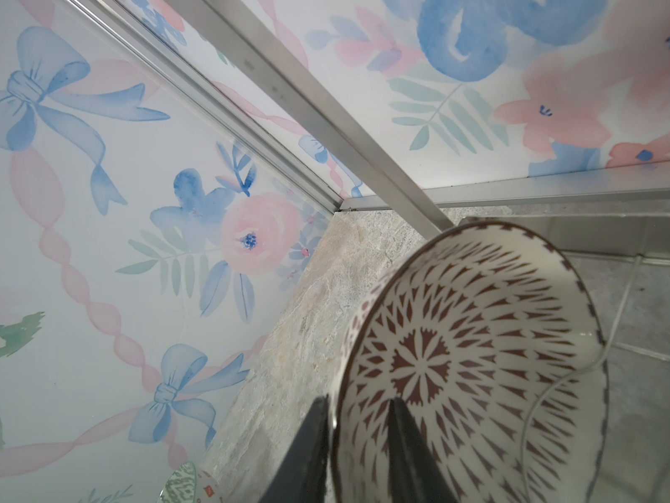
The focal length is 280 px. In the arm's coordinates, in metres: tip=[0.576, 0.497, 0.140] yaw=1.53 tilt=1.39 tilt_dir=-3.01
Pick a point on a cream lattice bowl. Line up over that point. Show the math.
Cream lattice bowl: at (479, 348)
Where the gripper would land: (447, 453)
Offset right in the picture ≈ 0.029 m
Offset up in the picture ≈ 0.034 m
Picture right, in the arm's axes = (cos(yaw), sin(yaw)) = (cos(1.53), sin(1.53)) = (0.041, 0.999)
Picture up, in the arm's axes = (-sin(yaw), cos(yaw)) = (-0.999, 0.041)
Move = offset right × picture right + offset up × picture up = 0.029 × (0.041, 0.999) + 0.034 × (-0.999, 0.041) = (-0.033, 0.030) m
Goal = tip + move = (0.576, 0.497) + (-0.033, 0.030) = (0.543, 0.527) m
Distance to move = √((-0.033)² + 0.030²) = 0.045 m
Already lined up (within 0.02 m)? 0.045 ≥ 0.02, so no
